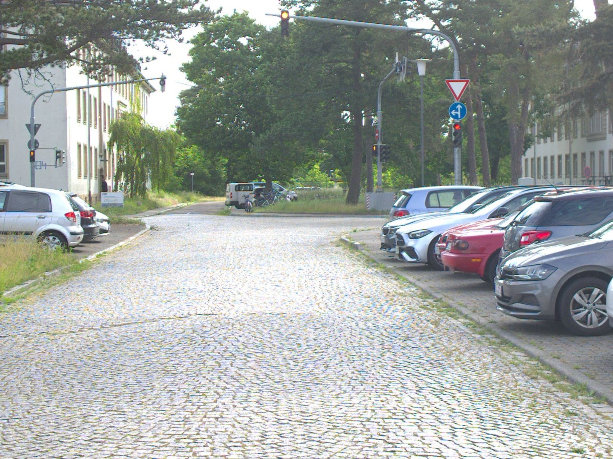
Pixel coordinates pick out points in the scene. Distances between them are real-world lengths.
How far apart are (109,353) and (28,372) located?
114 cm

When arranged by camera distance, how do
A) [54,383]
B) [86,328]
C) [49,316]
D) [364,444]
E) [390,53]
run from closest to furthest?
[364,444]
[54,383]
[86,328]
[49,316]
[390,53]

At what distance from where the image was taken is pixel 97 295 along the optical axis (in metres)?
18.2

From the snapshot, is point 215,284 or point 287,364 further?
point 215,284

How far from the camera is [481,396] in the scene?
31.5ft

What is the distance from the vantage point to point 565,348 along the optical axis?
12.7 meters

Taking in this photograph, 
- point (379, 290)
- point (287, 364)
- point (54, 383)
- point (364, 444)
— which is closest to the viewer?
point (364, 444)

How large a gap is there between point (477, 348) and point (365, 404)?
3.68 metres

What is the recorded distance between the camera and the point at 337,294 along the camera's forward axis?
18.2 m

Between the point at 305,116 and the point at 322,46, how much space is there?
190 inches

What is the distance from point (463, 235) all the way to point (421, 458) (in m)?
12.2

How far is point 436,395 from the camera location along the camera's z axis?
955 centimetres

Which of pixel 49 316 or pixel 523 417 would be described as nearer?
pixel 523 417

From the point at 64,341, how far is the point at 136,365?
82.3 inches

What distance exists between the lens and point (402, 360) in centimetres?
1143

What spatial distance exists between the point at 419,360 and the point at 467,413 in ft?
8.70

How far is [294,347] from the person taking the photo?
12.2 metres

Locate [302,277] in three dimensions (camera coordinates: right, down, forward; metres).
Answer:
(-0.07, 0.77, 21.42)

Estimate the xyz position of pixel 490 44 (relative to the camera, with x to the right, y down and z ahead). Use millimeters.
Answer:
(8661, -8661, 61819)

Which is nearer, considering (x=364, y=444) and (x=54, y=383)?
(x=364, y=444)

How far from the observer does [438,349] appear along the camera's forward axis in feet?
40.8

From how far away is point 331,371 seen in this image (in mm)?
10684

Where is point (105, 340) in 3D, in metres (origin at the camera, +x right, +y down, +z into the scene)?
(-1.96, 1.09, 12.83)
